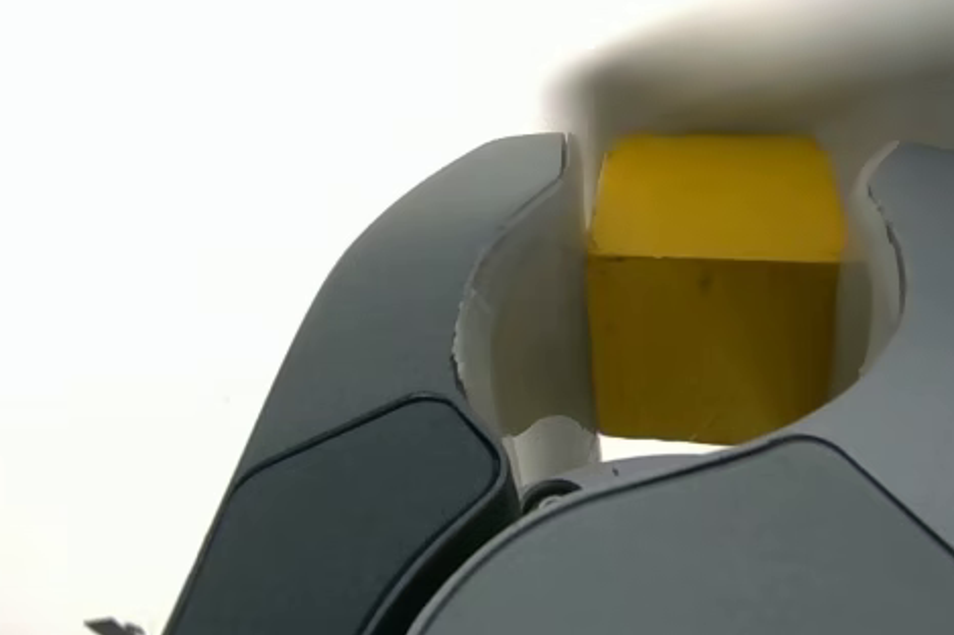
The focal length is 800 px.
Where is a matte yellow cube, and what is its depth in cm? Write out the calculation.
Pixel: (714, 283)
Edge pixels: (586, 286), (836, 292)
Size in pixels = √((836 − 586)² + (292 − 286)²) = 250 px
True size ≈ 3.6 cm
Depth = focal length × true size ÷ size in pixels = 800 × 3.6 ÷ 250 = 11.5 cm
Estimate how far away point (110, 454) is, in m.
0.262
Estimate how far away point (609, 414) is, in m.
0.128
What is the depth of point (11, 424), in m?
0.262
